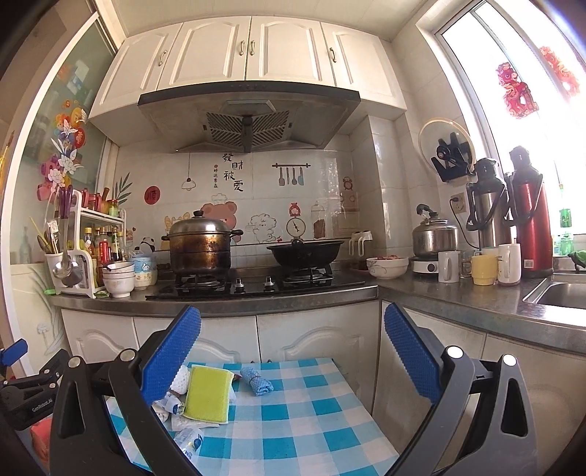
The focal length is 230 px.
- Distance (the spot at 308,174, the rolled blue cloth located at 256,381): 108.0 cm
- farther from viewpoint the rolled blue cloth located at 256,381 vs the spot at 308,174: the spot at 308,174
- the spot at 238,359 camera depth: 62.6 cm
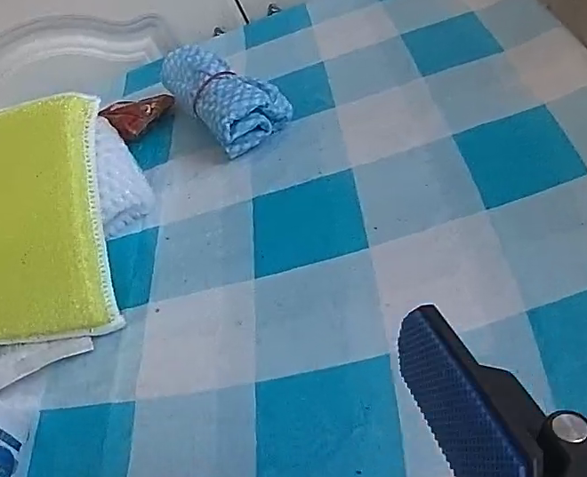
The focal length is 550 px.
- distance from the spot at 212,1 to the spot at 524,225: 33.8 cm
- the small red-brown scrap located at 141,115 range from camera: 37.8 cm
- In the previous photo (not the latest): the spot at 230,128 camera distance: 94.0 cm
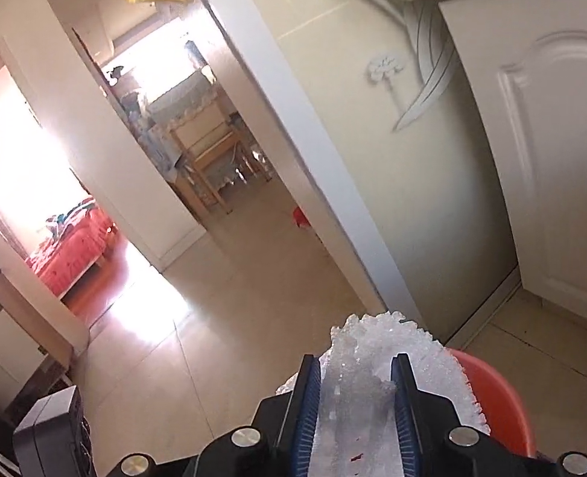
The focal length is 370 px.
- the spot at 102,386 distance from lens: 176.4 cm
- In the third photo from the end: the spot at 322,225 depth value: 125.2 cm
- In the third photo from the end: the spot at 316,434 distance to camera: 31.0 cm
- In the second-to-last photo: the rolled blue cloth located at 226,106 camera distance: 30.5 cm
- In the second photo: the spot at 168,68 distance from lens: 35.4 cm
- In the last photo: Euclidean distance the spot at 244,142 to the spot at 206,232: 67.6 cm
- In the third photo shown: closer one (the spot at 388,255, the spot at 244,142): the spot at 388,255
